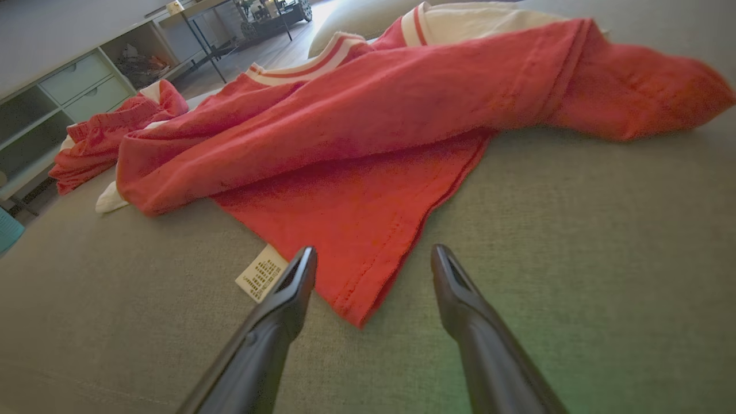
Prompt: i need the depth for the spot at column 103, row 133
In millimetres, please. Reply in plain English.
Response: The depth of the spot at column 103, row 133 is 331 mm.

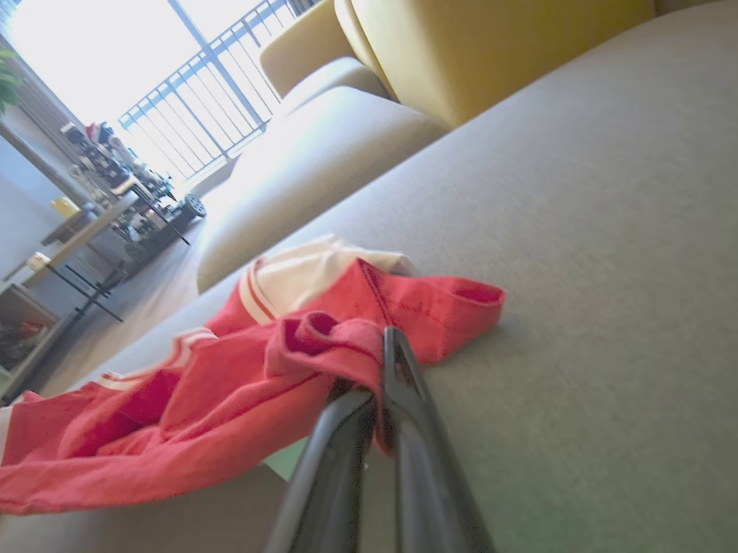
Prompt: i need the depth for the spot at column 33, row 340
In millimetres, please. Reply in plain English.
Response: The depth of the spot at column 33, row 340 is 2178 mm.

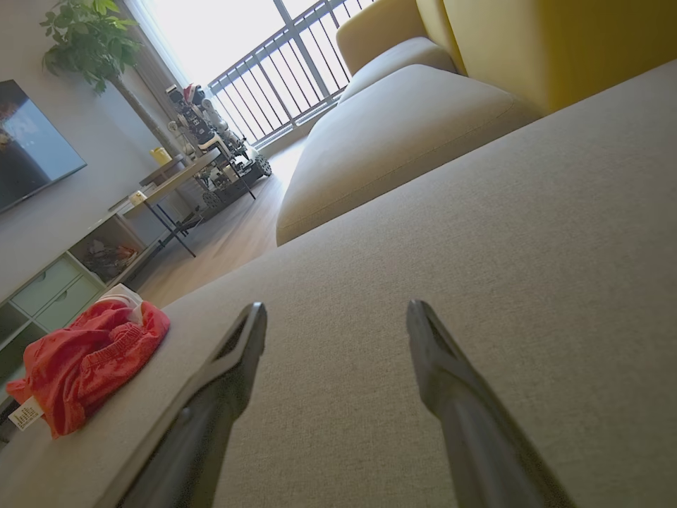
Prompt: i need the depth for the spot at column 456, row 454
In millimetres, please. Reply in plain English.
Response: The depth of the spot at column 456, row 454 is 67 mm.

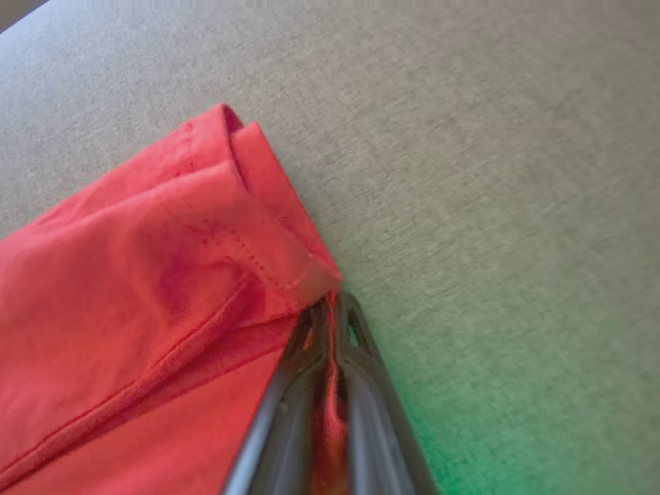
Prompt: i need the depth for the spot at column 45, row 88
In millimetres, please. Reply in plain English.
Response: The depth of the spot at column 45, row 88 is 164 mm.

